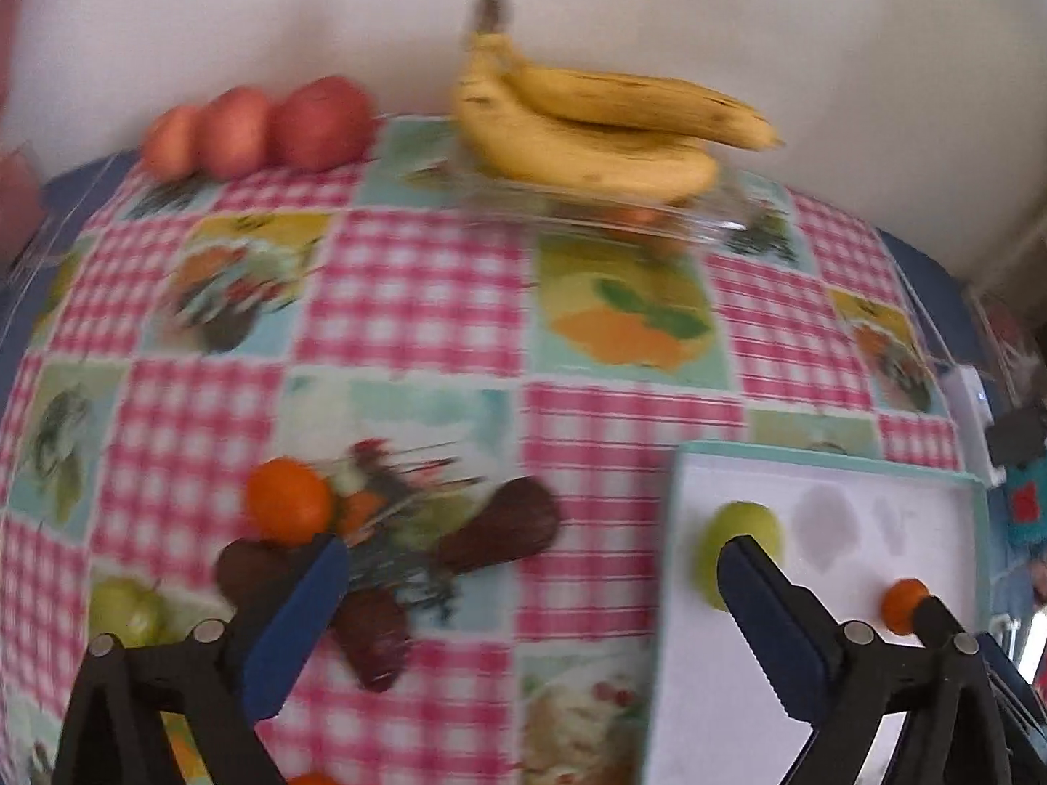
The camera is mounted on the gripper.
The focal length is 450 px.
Q: For my lab report, what is the width of the brown fruit @ (519, 521)? [mm] Leave out the unit.
A: 25
Q: Which is nearest the camera out of the brown fruit @ (519, 521) and the white tray?
A: brown fruit
